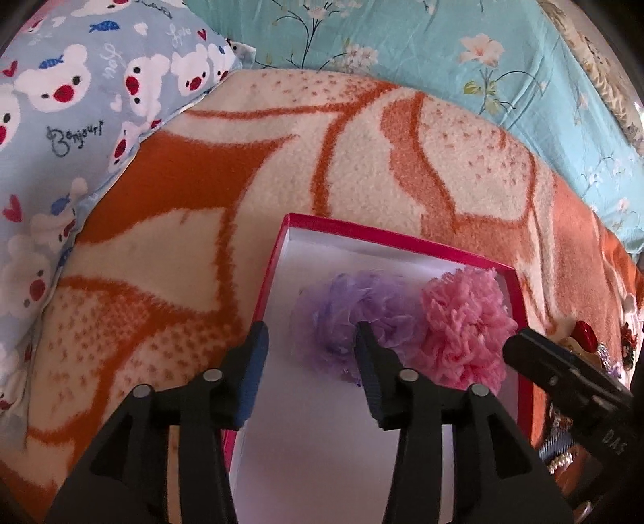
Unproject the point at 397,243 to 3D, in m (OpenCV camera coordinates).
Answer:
(0.065, -0.016, 0.177)

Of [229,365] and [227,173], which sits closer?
[229,365]

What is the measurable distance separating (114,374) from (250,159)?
21.5 cm

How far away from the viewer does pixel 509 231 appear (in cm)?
22.4

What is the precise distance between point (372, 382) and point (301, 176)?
18.4 cm

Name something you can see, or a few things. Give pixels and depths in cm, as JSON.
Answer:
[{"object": "pink-rimmed box", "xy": [277, 258], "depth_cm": 15.9}, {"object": "purple flower", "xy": [353, 314], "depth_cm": 13.2}, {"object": "orange-and-cream blanket", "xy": [402, 161], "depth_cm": 23.4}]

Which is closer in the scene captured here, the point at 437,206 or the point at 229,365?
the point at 229,365

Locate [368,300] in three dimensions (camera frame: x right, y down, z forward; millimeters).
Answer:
(33, 20, 139)

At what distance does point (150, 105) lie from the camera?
0.582 feet

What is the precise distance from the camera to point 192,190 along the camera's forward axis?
199mm

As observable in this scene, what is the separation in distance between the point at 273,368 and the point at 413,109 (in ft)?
1.023

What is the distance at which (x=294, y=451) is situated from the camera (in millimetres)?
111

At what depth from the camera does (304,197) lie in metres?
0.208

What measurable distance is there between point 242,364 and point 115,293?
0.456ft

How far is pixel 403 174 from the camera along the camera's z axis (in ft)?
0.745

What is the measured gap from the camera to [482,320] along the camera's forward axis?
0.131 meters

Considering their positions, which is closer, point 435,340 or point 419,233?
point 435,340

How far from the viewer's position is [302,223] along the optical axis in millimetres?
174
